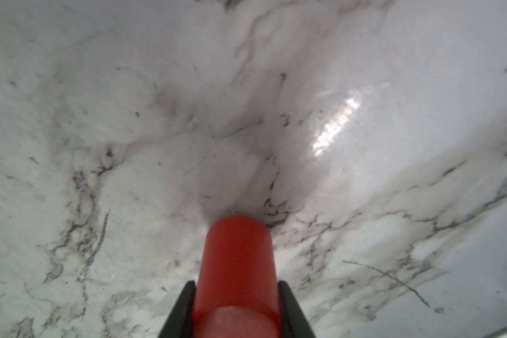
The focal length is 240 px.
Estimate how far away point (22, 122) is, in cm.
9.4
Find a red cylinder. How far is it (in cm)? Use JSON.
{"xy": [237, 308], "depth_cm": 7.0}
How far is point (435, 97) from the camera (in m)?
0.080
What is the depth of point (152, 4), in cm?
7.4
